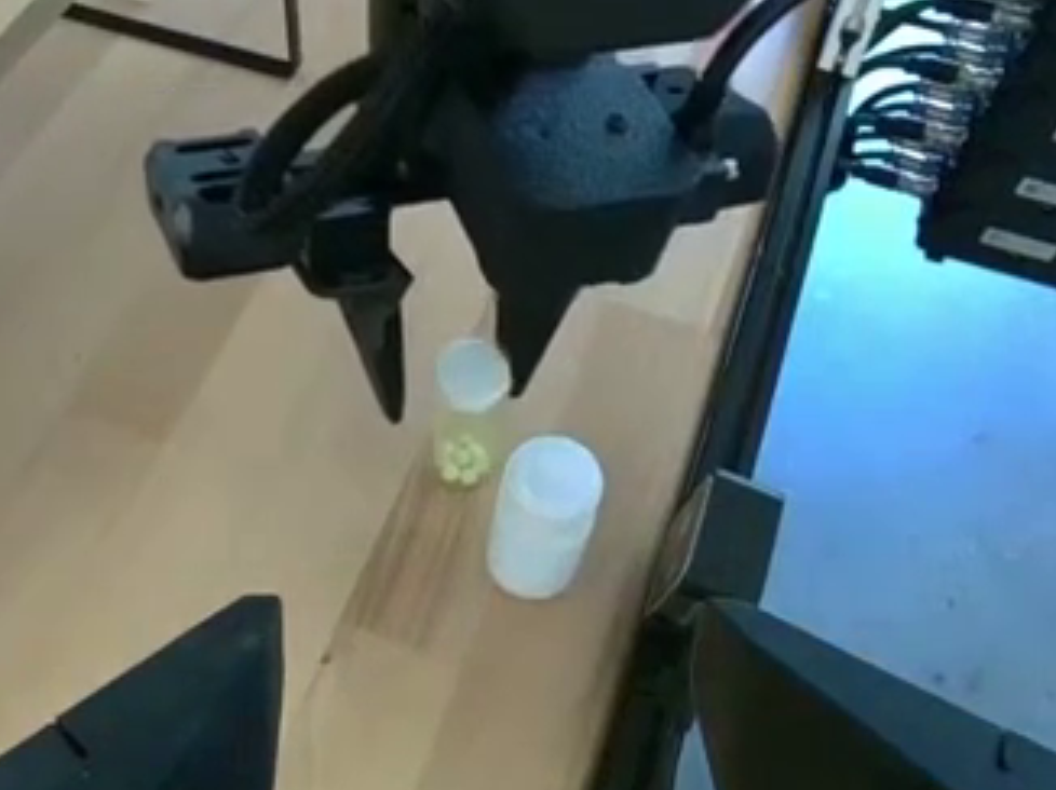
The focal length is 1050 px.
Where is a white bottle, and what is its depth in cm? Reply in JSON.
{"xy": [552, 490], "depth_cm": 33.0}
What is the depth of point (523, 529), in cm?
34.2
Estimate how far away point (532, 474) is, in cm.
33.3
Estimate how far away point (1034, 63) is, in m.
0.580
